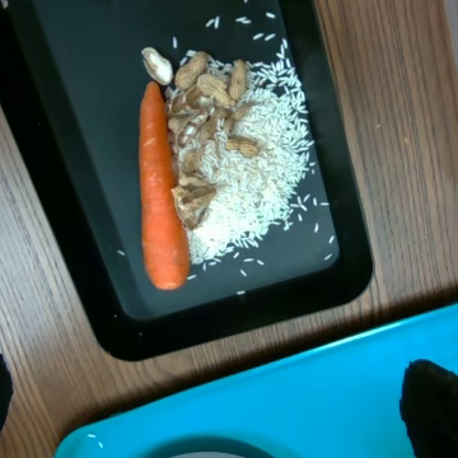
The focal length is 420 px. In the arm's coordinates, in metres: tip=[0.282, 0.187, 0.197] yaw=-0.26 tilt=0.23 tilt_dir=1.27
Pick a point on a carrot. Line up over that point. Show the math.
Carrot: at (164, 242)
Where the gripper would land: (204, 220)
Offset right in the image ≈ -0.025 m
Offset up in the image ≈ -0.014 m
Image right, in the arm's axes = (cos(yaw), sin(yaw)) = (cos(-0.26), sin(-0.26)) = (0.966, -0.257)
Image up, in the arm's axes = (-sin(yaw), cos(yaw)) = (0.257, 0.966)
Move = offset right * image right + offset up * image up = -0.025 * (0.966, -0.257) + (-0.014) * (0.257, 0.966) = (-0.028, -0.007) m
New position = tip + move = (0.282, 0.187) + (-0.028, -0.007) = (0.254, 0.180) m
Length of the move = sqrt((-0.028)^2 + (-0.007)^2) = 0.029 m
Lined up to begin with (within 0.02 m)? 0.029 >= 0.02, so no
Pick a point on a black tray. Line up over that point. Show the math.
Black tray: at (60, 46)
Where the gripper would land: (204, 220)
Offset right in the image ≈ -0.094 m
Offset up in the image ≈ 0.109 m
Image right, in the arm's axes = (cos(yaw), sin(yaw)) = (cos(-0.26), sin(-0.26)) = (0.966, -0.257)
Image up, in the arm's axes = (-sin(yaw), cos(yaw)) = (0.257, 0.966)
Move = offset right * image right + offset up * image up = -0.094 * (0.966, -0.257) + 0.109 * (0.257, 0.966) = (-0.063, 0.129) m
New position = tip + move = (0.282, 0.187) + (-0.063, 0.129) = (0.219, 0.316) m
Length of the move = sqrt((-0.063)^2 + 0.129^2) = 0.144 m
Lined up to begin with (within 0.02 m)? 0.144 >= 0.02, so no
